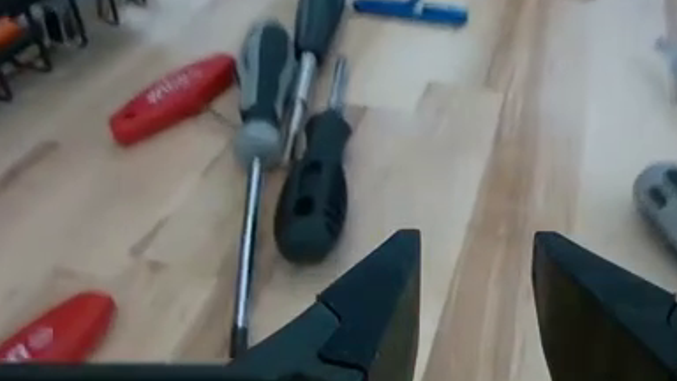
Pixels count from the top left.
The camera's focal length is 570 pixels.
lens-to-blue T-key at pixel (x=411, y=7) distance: 0.380 meters.
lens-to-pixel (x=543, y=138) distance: 0.277 meters.
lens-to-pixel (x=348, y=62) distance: 0.341 meters.
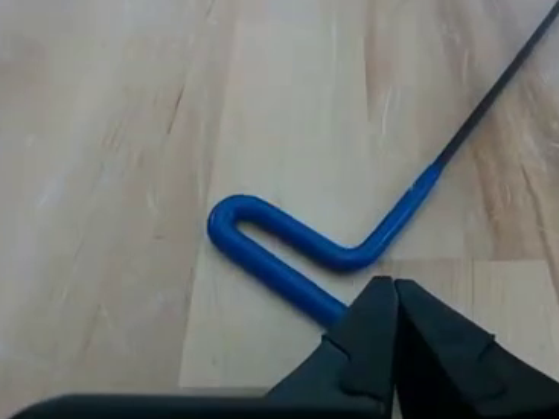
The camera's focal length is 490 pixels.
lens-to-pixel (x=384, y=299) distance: 0.091 meters.
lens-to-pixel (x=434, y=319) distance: 0.080 meters.
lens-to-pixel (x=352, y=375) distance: 0.063 meters.
